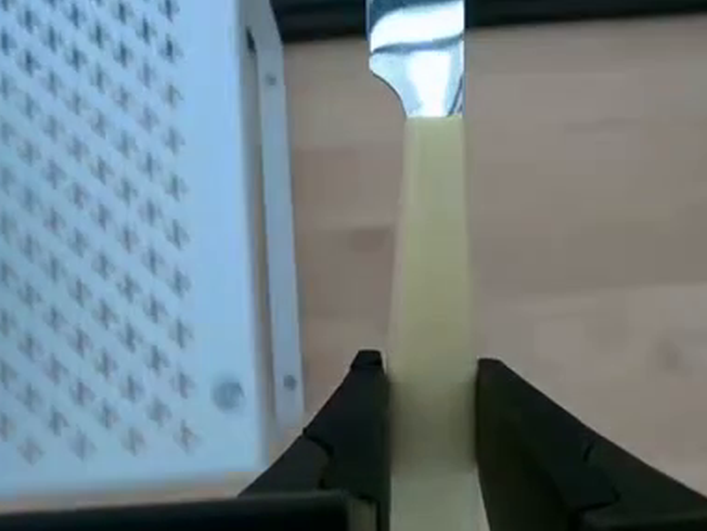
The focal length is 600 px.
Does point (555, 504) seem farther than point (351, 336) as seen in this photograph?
No

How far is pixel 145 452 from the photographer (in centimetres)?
18.9

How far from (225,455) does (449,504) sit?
0.349 ft

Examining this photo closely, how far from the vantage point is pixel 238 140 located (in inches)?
7.93

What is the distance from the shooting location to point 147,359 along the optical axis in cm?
19.2

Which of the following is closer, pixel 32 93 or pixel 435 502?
pixel 435 502

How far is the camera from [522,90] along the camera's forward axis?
1.114 feet

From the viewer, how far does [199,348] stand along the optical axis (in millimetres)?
192

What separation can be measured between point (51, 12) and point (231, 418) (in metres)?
0.151

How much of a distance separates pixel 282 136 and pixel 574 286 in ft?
0.597

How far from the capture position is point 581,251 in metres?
0.326

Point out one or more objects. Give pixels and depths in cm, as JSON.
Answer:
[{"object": "yellow-handled knife", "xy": [424, 253], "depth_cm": 9.9}]

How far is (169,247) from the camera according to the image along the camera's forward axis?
197mm

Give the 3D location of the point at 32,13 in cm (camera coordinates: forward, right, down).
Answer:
(21.0, -11.0, -8.6)

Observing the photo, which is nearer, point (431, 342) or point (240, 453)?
point (431, 342)

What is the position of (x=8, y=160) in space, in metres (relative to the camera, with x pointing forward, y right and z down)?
(0.203, -0.114, -0.035)

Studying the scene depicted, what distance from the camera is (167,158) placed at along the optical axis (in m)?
0.201

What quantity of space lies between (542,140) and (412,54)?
253mm
